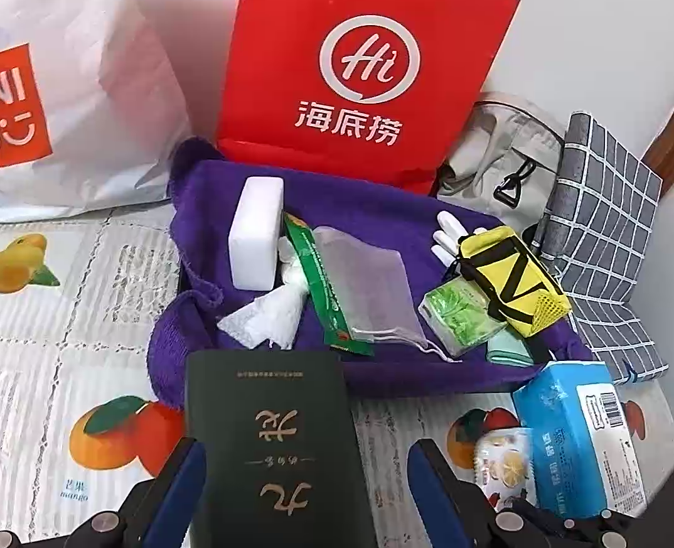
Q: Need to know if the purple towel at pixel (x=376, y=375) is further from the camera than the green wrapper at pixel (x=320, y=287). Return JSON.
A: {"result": false}
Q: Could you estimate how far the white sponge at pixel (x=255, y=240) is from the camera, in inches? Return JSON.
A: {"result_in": 9.7}
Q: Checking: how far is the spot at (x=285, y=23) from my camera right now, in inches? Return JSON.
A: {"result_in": 10.2}
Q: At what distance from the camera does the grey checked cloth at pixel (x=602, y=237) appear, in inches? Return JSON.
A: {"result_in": 15.7}
